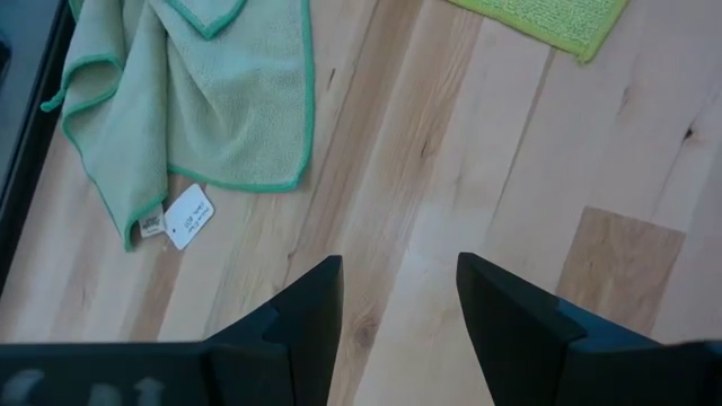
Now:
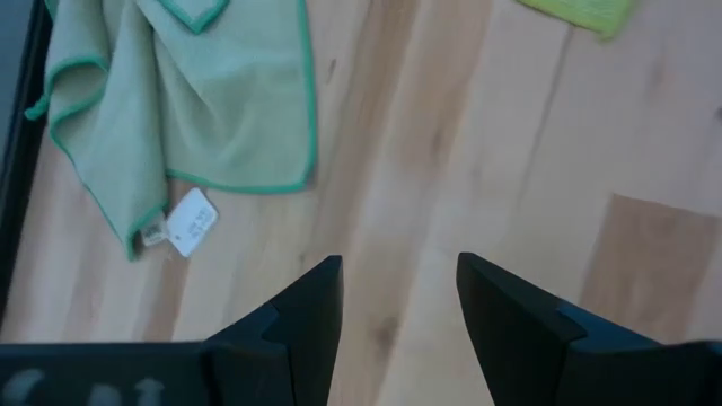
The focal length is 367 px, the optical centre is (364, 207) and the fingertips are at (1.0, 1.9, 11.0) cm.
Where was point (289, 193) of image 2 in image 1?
[283, 193]
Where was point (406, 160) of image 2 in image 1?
[395, 167]
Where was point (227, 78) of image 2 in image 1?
[233, 81]
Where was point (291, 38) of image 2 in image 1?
[295, 46]
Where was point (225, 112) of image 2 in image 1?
[228, 113]
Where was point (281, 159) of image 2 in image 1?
[277, 160]
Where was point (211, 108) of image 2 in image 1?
[216, 109]
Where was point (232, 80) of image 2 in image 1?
[238, 83]
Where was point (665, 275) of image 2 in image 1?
[631, 283]
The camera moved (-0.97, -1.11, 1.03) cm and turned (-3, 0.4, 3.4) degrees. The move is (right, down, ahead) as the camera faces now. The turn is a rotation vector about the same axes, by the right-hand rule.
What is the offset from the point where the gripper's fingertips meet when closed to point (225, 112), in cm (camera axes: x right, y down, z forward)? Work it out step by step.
Match in image 1: (228, 113)
Lens distortion: small, but there's too little parallax to triangulate reliably
Depth ≈ 27.0 cm
Right of the camera = (x − centre x) × depth / focal length = (225 − 364) × 27.0 / 367 = -10.2 cm
Down from the camera = (y − centre y) × depth / focal length = (112 − 207) × 27.0 / 367 = -7.0 cm
Offset = (right, down, depth) − fingertips = (-10.2, -7.0, 27.0) − (1.0, 1.9, 11.0) = (-11.2, -8.9, 16.0) cm
Between the fingers? no
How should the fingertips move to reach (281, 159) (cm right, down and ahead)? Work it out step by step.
Match in image 1: (277, 160)
Lens distortion: small
Without the rotation = (277, 160) rotated by (3, -0.4, -3.4) degrees = (270, 146)
Disparity in y = 146 − 159 = -13 px
Pixels from centre = 146 − 207 = -61 px
Depth = (focal length × move down − pixels from centre × move ahead) / disparity = (367 × (-1.11) − (-61) × 1.03) / (-13) = (-407.37 − (-62.83)) / (-13) = -344.54 / (-13) = 26.5 cm
Right of the camera = (x − centre x) × depth / focal length = (281 − 364) × 26.5 / 367 = -6.0 cm
Down from the camera = (y − centre y) × depth / focal length = (159 − 207) × 26.5 / 367 = -3.5 cm
Offset = (right, down, depth) − fingertips = (-6.0, -3.5, 26.5) − (1.0, 1.9, 11.0) = (-7.0, -5.4, 15.5) cm
Between the fingers? no
